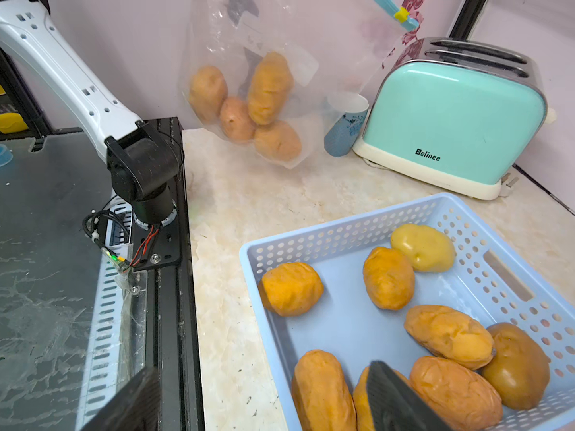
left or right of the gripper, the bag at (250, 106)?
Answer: left
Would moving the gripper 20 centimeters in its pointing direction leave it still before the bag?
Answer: yes
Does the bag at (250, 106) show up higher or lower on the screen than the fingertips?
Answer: higher
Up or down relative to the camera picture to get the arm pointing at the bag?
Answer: up
